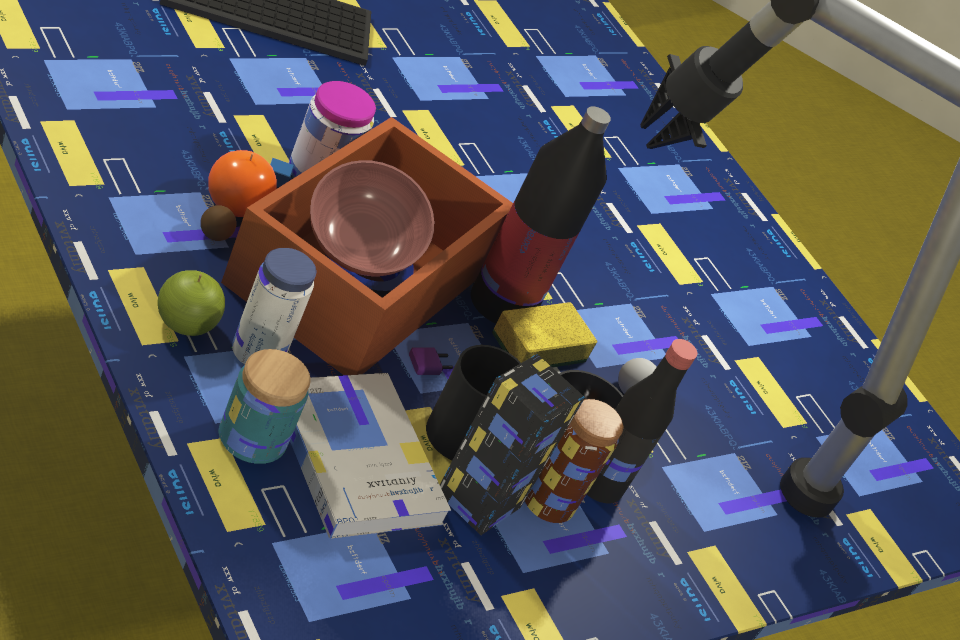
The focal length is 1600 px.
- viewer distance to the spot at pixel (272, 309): 173 cm
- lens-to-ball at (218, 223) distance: 190 cm
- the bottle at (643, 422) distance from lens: 176 cm
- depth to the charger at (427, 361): 189 cm
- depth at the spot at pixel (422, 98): 230 cm
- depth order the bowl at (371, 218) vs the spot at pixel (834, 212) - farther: the spot at pixel (834, 212)
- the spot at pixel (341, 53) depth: 229 cm
